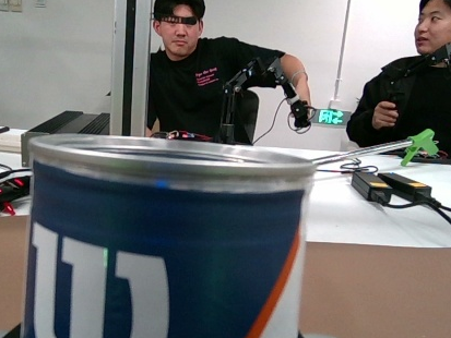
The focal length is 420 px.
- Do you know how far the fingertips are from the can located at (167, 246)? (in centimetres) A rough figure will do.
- Distance is 9 centimetres.
